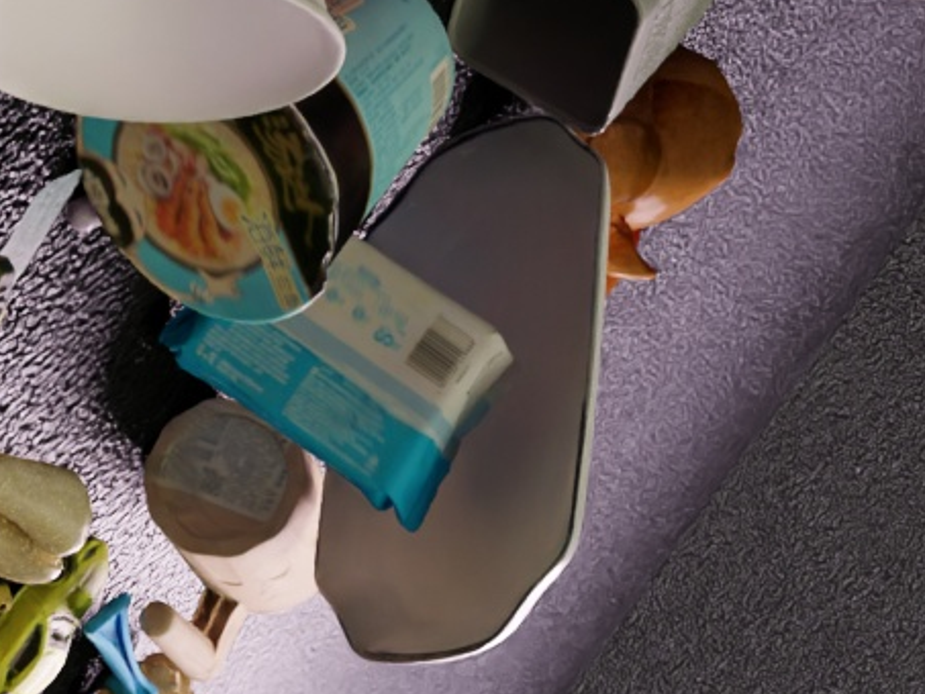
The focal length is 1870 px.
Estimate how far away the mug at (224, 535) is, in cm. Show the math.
Edge pixels: (217, 397), (210, 679)
True span: about 13.8 cm
Apparent span = sqrt((217 - 210)^2 + (679 - 397)^2) = 282 px
Distance = focal length * true span / apparent span = 1870 * 13.8 / 282 = 91.5 cm
